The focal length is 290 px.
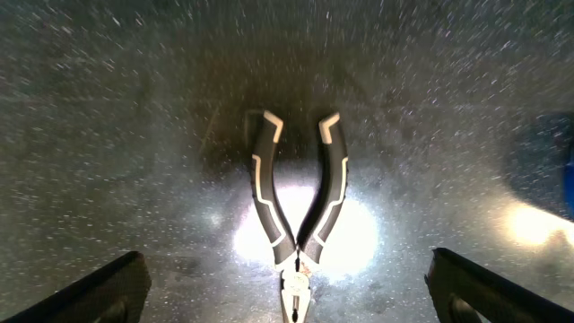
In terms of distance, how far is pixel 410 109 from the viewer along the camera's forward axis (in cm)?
18.3

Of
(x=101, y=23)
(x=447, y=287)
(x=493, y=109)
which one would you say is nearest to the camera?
(x=447, y=287)

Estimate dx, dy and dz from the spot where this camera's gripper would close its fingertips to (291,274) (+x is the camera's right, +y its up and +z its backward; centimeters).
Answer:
(0.6, -3.5, -8.6)

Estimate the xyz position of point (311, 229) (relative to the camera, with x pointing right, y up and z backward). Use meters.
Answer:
(0.019, -0.041, -0.176)

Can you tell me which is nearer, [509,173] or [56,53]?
[56,53]

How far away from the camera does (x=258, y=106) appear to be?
178 mm

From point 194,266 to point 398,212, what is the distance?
14.0cm

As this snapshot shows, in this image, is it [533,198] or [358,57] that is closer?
[358,57]

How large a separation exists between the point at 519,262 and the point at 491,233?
3.2cm

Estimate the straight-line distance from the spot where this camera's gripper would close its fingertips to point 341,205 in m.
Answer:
0.087

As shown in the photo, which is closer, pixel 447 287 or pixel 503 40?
pixel 447 287

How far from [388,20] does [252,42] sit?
0.083 m

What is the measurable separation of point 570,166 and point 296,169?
0.183m

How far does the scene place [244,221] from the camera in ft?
0.616

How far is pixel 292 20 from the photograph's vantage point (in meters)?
0.172

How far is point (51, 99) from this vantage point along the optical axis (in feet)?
0.559

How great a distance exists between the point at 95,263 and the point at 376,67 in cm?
21.7

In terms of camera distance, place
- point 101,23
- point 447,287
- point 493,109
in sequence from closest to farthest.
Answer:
point 447,287
point 101,23
point 493,109

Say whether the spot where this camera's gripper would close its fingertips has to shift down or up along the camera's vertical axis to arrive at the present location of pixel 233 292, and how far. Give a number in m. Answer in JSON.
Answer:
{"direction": "down", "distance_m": 0.051}

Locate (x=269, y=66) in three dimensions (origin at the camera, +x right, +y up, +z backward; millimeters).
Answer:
(-7, 57, -175)

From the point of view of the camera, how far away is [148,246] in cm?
18.7

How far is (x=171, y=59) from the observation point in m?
0.171

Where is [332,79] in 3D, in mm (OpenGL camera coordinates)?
(32, 51, -178)

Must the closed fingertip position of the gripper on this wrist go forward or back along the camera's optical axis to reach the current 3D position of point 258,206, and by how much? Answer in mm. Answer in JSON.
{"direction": "forward", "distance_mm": 75}

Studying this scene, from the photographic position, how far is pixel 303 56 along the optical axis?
17.5 cm

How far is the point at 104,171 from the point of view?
0.585 ft

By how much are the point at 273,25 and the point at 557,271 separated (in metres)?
0.259
